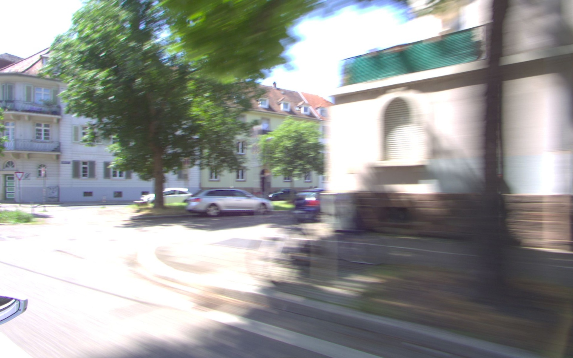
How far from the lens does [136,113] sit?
15.7 metres

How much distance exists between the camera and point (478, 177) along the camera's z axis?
330 cm

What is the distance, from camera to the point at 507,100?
9.99ft

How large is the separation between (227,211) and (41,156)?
2342cm

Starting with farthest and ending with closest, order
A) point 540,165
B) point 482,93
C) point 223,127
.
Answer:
1. point 223,127
2. point 540,165
3. point 482,93

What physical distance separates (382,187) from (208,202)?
9543 mm

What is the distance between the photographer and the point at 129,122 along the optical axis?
1523 centimetres

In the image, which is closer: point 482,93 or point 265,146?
point 482,93

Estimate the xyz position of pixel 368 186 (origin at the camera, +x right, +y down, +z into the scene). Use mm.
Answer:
(2344, 47, 8399)

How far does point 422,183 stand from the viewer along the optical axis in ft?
25.1

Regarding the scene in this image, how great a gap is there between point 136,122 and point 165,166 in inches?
154

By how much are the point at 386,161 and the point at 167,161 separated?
14312mm

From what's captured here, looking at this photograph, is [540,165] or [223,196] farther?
[223,196]

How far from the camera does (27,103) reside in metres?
26.8

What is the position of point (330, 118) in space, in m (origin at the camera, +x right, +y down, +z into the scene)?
(1.35, -1.95, 8.98)

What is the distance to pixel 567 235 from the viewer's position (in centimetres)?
608

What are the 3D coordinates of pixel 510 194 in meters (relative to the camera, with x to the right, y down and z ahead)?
(2.41, 0.10, 3.16)

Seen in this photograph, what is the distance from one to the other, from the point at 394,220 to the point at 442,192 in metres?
1.39

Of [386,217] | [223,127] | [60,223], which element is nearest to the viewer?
[386,217]

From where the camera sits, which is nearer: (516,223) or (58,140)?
(516,223)

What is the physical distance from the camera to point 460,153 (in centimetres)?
717

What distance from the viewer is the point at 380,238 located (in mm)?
7307

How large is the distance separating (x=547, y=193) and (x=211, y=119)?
16018mm
